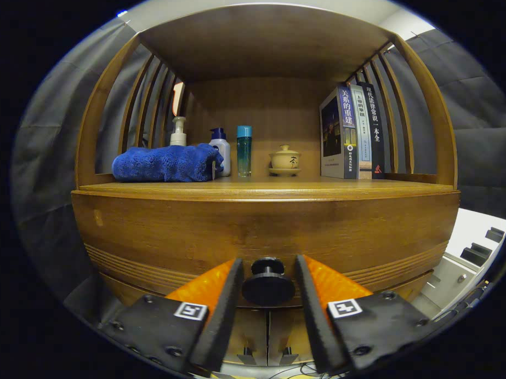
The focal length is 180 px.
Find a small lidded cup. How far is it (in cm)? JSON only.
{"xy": [285, 160], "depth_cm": 45.4}
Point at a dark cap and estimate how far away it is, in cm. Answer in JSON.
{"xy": [217, 133], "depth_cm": 46.8}
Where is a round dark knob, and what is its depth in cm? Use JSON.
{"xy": [268, 284], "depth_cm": 11.8}
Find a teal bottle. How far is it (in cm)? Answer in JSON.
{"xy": [243, 150], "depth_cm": 47.2}
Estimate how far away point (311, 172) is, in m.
0.53
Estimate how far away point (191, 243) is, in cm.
14.6
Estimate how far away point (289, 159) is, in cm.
45.5
